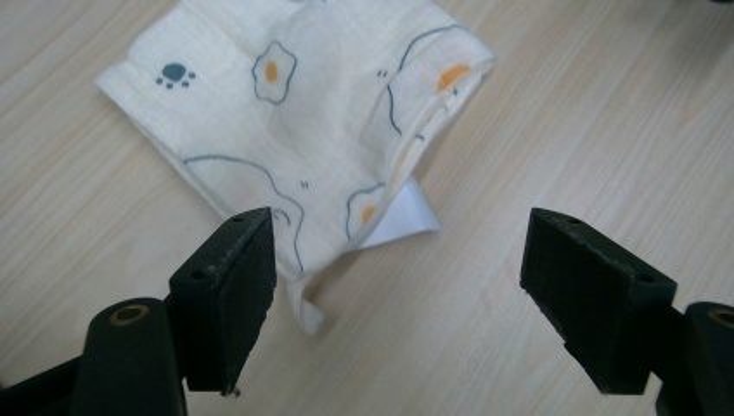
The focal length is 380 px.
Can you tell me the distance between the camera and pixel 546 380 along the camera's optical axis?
17.8 centimetres

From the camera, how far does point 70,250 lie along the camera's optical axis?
0.181 metres

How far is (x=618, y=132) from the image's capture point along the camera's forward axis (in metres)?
0.202

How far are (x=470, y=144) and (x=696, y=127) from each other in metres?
0.126

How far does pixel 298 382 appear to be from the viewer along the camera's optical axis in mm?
174

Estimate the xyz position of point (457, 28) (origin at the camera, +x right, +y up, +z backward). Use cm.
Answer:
(4.7, 9.3, -19.3)

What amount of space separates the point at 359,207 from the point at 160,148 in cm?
10.0

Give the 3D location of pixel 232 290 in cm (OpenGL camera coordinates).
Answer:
(-2.6, -1.6, -7.4)

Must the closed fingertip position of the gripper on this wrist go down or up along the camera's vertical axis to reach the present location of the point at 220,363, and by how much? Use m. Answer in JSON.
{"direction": "down", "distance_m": 0.022}

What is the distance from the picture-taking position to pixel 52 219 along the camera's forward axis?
184mm

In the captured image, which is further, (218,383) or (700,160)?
(700,160)

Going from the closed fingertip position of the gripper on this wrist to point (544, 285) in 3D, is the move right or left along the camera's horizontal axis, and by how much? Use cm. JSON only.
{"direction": "right", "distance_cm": 3.4}

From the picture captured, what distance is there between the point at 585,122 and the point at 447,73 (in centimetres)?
8.3

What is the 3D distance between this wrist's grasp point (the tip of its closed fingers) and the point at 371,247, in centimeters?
7.4

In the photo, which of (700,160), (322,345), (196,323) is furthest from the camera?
(700,160)

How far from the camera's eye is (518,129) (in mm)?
200

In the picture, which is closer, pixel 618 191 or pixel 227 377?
pixel 227 377

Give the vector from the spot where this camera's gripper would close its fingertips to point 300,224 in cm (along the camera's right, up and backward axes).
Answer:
(-3.9, 0.0, -5.3)

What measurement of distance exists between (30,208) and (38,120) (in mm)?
46

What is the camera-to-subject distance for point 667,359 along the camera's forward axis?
0.066 metres

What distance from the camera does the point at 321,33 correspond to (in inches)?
7.23

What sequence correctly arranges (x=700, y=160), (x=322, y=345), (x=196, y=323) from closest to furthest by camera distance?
1. (x=196, y=323)
2. (x=322, y=345)
3. (x=700, y=160)

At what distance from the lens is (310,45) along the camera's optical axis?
0.180 metres

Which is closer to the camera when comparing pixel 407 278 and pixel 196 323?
pixel 196 323

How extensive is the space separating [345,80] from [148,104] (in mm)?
96

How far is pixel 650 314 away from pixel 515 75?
0.169 m

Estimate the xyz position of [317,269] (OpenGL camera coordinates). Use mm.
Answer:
(-22, -27, -164)
